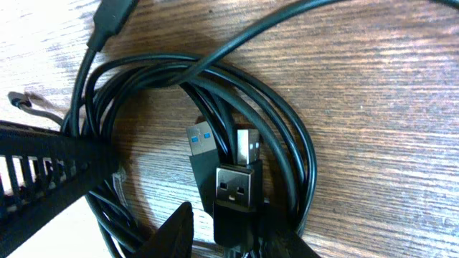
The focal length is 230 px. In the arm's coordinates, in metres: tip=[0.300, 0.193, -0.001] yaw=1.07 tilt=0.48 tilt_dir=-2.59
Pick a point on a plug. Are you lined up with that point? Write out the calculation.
Plug: at (113, 11)
Spot straight below the gripper: (226, 213)
Gap right in the picture ≈ -0.054 m
Gap up in the picture ≈ 0.083 m
Picture right, in the arm's axes = (cos(yaw), sin(yaw)) = (cos(1.07), sin(1.07)) = (0.480, 0.877)
Picture up, in the arm's axes = (-sin(yaw), cos(yaw)) = (-0.877, 0.480)
Move = gap right × picture right + gap up × picture up = -0.054 × (0.480, 0.877) + 0.083 × (-0.877, 0.480) = (-0.099, -0.008) m
New position = tip + move = (0.300, 0.193) + (-0.099, -0.008) = (0.201, 0.185) m
Length of the move = √((-0.099)² + (-0.008)²) = 0.099 m
Lined up (within 0.02 m)? 0.099 ≥ 0.02, so no
